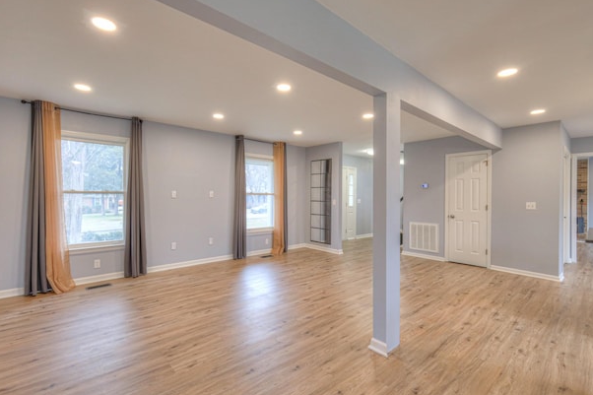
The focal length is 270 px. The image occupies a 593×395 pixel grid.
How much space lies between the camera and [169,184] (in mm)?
5012

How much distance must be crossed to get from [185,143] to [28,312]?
3.33 metres

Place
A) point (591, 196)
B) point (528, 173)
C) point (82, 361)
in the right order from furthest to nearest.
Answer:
point (591, 196), point (528, 173), point (82, 361)

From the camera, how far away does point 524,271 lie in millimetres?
4909

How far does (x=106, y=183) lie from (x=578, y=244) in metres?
11.9

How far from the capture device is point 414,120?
4.49 meters

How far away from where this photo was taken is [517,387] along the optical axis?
202 cm

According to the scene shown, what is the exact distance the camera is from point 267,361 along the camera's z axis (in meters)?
2.27

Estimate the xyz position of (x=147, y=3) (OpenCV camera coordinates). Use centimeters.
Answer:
(-98, -127, 177)

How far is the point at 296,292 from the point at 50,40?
3.74 m

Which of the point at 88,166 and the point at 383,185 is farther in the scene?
the point at 88,166

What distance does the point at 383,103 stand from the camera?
241 centimetres

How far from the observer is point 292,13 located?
1650mm

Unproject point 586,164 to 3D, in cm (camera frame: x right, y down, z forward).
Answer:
(931, -104, 905)

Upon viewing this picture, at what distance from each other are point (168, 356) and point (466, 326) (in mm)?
2972

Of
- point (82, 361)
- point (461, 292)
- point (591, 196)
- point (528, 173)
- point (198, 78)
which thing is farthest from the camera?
point (591, 196)

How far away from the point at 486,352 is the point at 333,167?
4730 millimetres

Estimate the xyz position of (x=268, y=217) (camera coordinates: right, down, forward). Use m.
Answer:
(-0.69, 0.49, 6.72)

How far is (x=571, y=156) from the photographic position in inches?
228

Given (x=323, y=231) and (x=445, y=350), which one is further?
(x=323, y=231)

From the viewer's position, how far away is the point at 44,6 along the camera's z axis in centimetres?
181

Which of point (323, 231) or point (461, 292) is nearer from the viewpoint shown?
point (461, 292)

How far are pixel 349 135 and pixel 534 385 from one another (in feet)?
15.4
